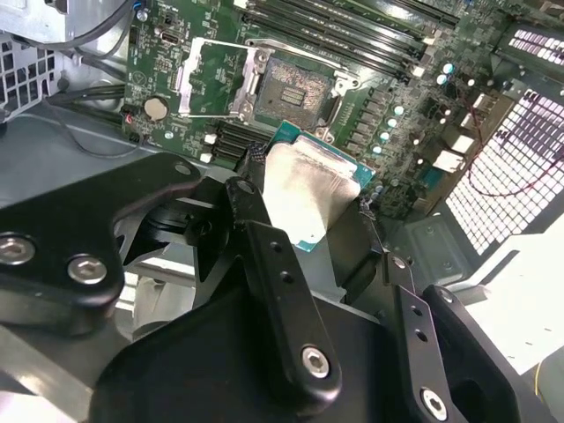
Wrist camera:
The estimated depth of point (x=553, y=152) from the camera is 0.227 metres.
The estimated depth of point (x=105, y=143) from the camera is 0.321 metres.
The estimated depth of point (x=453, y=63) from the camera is 0.288 metres.
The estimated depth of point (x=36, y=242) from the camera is 0.060 metres.
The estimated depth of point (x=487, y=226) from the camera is 0.266 metres.
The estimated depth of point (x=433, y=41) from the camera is 0.271 metres.
